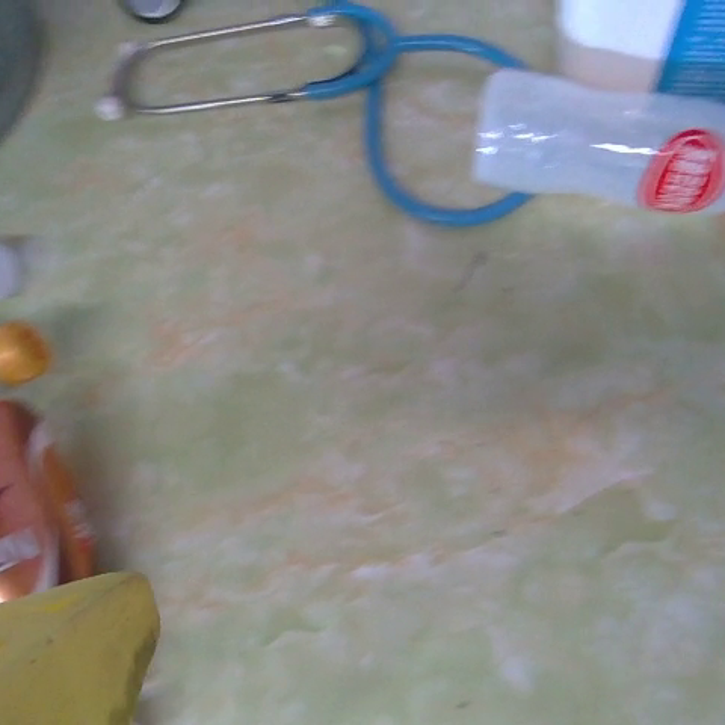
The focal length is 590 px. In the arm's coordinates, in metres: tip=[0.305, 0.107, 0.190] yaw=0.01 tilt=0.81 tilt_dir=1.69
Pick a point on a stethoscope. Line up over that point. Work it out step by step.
Stethoscope: at (382, 44)
Where the gripper would land: (495, 593)
Gap right in the picture ~ -0.051 m
Gap up in the picture ~ 0.321 m
Picture right, in the arm's axes = (cos(yaw), sin(yaw)) = (cos(0.01), sin(0.01)) = (1.000, 0.010)
Picture up, in the arm's axes = (-sin(yaw), cos(yaw)) = (-0.010, 1.000)
Move = gap right * picture right + gap up * picture up = -0.051 * (1.000, 0.010) + 0.321 * (-0.010, 1.000) = (-0.054, 0.320) m
Target = tip + move = (0.305, 0.107) + (-0.054, 0.320) = (0.251, 0.427) m
Length of the move = sqrt((-0.054)**2 + 0.320**2) = 0.325 m
Lined up already (within 0.02 m)? 0.325 >= 0.02, so no
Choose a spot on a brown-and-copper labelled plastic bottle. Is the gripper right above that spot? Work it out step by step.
Brown-and-copper labelled plastic bottle: at (20, 536)
Where the gripper would land: (495, 593)
Gap right in the picture ~ -0.189 m
Gap up in the picture ~ 0.024 m
Picture right, in the arm's axes = (cos(yaw), sin(yaw)) = (cos(0.01), sin(0.01)) = (1.000, 0.010)
Picture up, in the arm's axes = (-sin(yaw), cos(yaw)) = (-0.010, 1.000)
Move = gap right * picture right + gap up * picture up = -0.189 * (1.000, 0.010) + 0.024 * (-0.010, 1.000) = (-0.189, 0.022) m
Target = tip + move = (0.305, 0.107) + (-0.189, 0.022) = (0.116, 0.129) m
Length of the move = sqrt((-0.189)**2 + 0.022**2) = 0.190 m
Lined up (within 0.02 m)? 0.190 >= 0.02, so no
